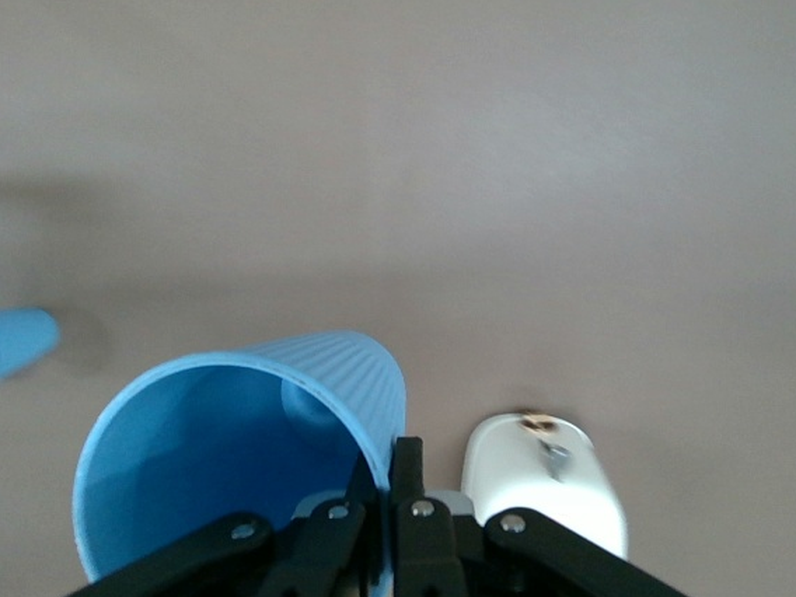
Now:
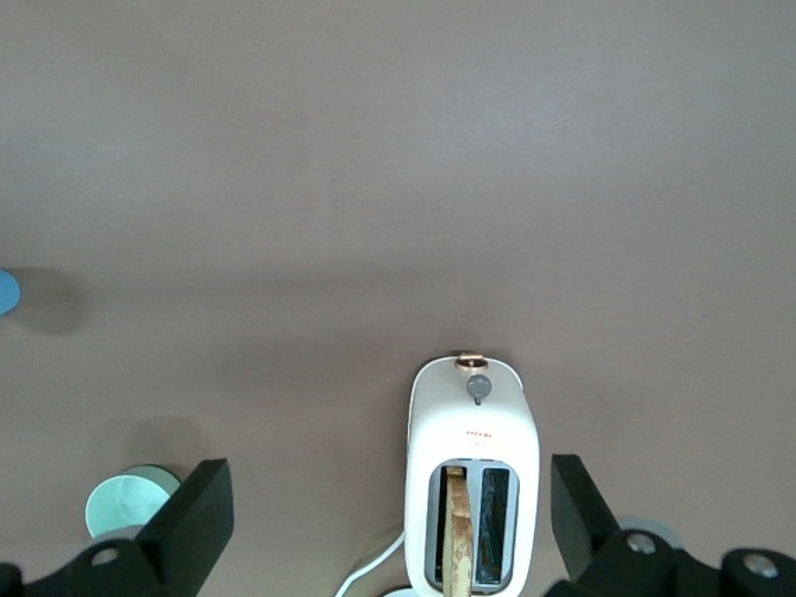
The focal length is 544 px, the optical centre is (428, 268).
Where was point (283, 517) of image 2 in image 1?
hidden
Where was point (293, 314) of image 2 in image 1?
hidden
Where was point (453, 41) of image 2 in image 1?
[527, 77]
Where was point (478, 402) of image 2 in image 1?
[556, 476]
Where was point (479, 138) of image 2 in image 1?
[553, 180]
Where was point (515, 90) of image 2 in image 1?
[592, 130]
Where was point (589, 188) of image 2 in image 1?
[670, 237]
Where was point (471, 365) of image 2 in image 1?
[540, 428]
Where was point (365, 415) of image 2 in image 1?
hidden
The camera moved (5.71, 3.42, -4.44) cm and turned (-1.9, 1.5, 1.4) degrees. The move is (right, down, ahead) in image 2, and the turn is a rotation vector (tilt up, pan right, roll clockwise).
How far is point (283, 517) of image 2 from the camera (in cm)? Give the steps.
Match in image 1: hidden, so can't triangulate
Estimated depth ≈ 72.5 cm
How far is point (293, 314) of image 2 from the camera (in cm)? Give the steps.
Match in image 1: hidden, so can't triangulate
Estimated depth ≈ 67.7 cm
